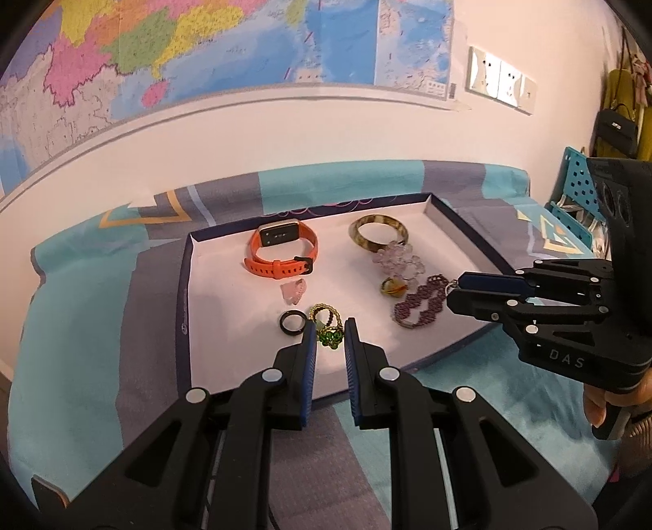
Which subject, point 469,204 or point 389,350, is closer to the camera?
point 389,350

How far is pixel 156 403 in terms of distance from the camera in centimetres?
13.0

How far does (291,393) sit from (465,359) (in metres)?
0.159

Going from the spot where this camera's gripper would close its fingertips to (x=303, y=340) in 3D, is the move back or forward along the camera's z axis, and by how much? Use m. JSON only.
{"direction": "back", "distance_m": 0.028}

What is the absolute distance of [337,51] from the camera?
0.226 metres

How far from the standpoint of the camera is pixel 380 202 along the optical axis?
11.24 inches

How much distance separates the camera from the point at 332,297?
21.2 cm

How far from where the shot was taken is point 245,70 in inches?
8.37

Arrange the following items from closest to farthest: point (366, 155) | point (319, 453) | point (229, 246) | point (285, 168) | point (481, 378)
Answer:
point (319, 453), point (481, 378), point (229, 246), point (285, 168), point (366, 155)

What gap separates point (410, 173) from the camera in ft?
1.176

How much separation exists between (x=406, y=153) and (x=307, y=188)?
0.173 m

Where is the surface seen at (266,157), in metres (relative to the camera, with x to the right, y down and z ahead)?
(-0.080, -0.136, 0.295)

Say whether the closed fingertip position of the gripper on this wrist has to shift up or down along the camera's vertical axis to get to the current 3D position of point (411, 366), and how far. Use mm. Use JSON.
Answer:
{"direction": "down", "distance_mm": 30}

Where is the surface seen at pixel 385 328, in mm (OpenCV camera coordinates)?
(45, 52, 192)

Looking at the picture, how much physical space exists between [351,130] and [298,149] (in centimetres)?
7.7

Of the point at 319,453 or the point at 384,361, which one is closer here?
the point at 384,361

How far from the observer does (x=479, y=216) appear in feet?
1.052

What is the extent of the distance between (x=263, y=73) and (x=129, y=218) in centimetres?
25.0

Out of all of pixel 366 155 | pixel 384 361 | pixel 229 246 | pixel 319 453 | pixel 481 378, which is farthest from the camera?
pixel 366 155

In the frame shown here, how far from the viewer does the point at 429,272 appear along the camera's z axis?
0.781 ft

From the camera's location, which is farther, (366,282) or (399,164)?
(399,164)

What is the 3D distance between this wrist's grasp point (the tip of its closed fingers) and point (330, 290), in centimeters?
8.7

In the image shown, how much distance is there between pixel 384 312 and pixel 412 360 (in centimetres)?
4.8

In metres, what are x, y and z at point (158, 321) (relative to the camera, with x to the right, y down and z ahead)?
(-0.151, 0.052, 0.181)

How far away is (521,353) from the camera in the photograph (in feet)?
0.308

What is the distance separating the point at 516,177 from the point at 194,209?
651 millimetres

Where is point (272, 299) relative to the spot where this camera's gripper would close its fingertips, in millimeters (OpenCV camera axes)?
(-47, -4, 77)
